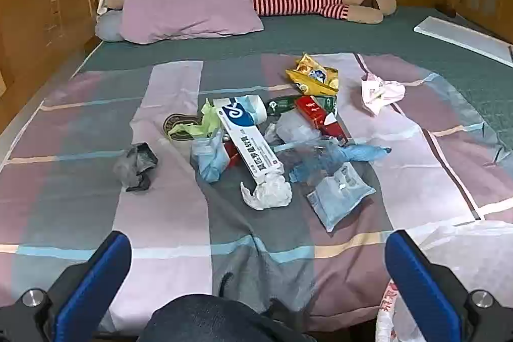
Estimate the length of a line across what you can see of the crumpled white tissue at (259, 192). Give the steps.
Real span ~ 6.5 cm
Edges: (241, 195), (291, 187)
Span in pixels = sqrt((291 - 241)**2 + (195 - 187)**2) = 51 px
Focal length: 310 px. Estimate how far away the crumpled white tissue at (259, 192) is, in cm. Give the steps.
Depth = focal length * real span / span in pixels = 310 * 6.5 / 51 = 39.5 cm
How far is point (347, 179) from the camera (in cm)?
37.4
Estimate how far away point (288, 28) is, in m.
1.053
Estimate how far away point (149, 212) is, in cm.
39.7
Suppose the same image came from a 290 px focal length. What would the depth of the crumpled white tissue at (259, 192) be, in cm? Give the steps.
Depth = focal length * real span / span in pixels = 290 * 6.5 / 51 = 37.0 cm
